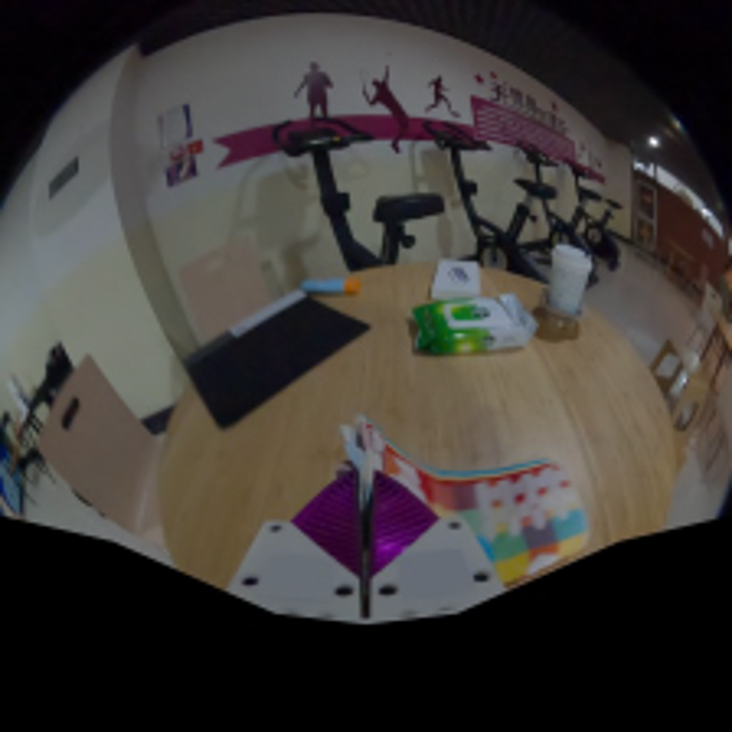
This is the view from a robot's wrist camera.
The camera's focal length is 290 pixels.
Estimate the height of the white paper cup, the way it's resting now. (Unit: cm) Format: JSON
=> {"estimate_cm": 15.4}
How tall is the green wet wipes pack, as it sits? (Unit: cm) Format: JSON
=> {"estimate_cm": 4.6}
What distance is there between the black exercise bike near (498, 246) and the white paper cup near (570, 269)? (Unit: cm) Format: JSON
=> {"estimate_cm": 163.5}
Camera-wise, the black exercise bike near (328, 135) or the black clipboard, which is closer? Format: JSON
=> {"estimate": "black clipboard"}
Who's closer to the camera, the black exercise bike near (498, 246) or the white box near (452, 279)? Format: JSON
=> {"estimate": "white box"}
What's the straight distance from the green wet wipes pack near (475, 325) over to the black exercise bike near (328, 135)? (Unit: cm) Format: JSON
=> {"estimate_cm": 145.0}
